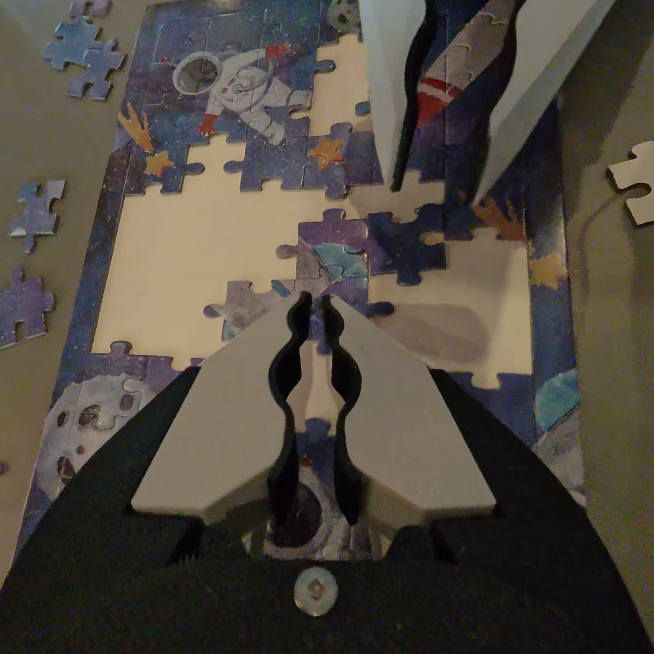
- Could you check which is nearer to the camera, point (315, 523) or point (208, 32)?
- point (315, 523)
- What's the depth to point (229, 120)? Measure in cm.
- 19.2 cm
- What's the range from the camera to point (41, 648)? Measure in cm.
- 4.6 cm
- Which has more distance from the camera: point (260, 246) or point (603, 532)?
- point (260, 246)
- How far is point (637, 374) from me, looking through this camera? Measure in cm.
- 13.2 cm
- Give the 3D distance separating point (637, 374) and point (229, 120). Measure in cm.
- 20.8 cm
